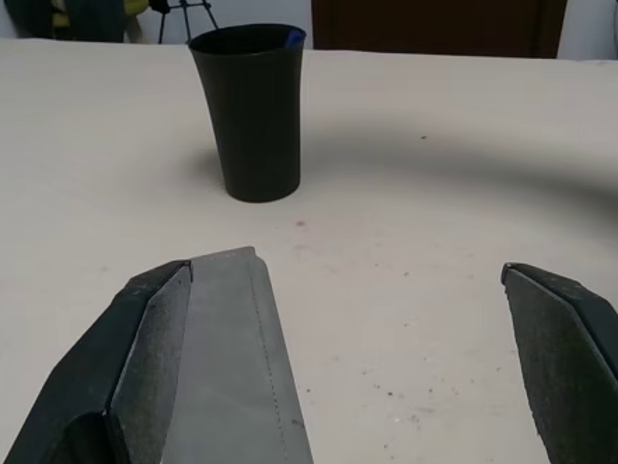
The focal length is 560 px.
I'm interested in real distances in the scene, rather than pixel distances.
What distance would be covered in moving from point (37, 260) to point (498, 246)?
30.4cm

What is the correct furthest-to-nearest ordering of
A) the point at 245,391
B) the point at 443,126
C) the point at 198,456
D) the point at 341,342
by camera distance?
the point at 443,126 → the point at 341,342 → the point at 245,391 → the point at 198,456

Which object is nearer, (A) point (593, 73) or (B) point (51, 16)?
(A) point (593, 73)

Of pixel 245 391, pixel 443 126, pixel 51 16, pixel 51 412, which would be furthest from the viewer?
pixel 51 16

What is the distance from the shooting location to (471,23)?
2002mm

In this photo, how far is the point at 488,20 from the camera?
77.97 inches

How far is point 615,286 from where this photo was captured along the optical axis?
1.020ft

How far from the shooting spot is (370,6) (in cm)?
207.1

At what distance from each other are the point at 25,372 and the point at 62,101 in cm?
43.7

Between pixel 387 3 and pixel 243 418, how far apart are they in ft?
6.811

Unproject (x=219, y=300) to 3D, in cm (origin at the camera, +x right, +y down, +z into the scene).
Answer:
(-4.6, 3.4, 27.9)

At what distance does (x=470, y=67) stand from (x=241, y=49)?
33.1 cm

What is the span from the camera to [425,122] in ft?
1.690

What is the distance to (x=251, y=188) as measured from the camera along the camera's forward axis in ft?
1.322

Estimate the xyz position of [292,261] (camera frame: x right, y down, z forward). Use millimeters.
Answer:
(-11, 18, 350)

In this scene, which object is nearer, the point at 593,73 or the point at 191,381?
the point at 191,381

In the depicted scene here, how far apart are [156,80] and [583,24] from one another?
5.745 feet

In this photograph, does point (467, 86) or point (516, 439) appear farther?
point (467, 86)

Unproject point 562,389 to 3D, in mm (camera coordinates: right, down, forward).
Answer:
(41, 25, 90)

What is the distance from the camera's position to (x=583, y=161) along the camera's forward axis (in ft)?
1.415

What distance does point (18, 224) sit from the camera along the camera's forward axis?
0.406 metres

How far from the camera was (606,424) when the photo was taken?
79 mm

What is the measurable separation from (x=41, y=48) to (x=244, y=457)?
85.3cm
